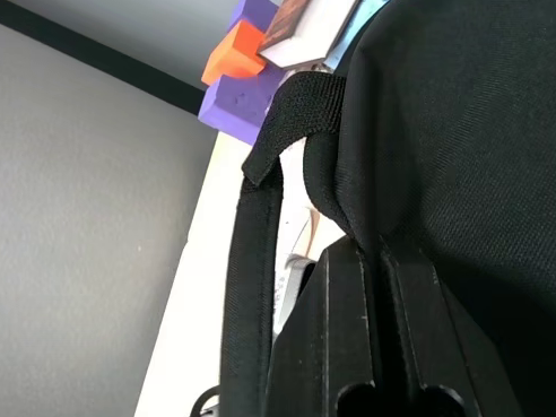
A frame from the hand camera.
(1) what depth is point <401, 270> at
A rough figure will do. Spell it out.
Solution: seventy-five millimetres
(2) Of point <71, 118> and point <552, 219>, which lies nearer to the camera?
Solution: point <552, 219>
(3) Please tell me the depth of point <476, 162> as seen from the camera. A rough figure will do. Spell it out.
Solution: one hundred three millimetres
(4) Say which is nearer to the lens: point <267, 265> or point <127, 170>.
Solution: point <267, 265>
(5) Looking at this photo, what's the depth of point <52, 258>? A rough figure will do. Spell it out.
Solution: six hundred ninety-four millimetres
(6) Please give distance of point <552, 219> from point <52, 258>. A rough figure will do. Spell it out.
Solution: seven hundred twenty-six millimetres
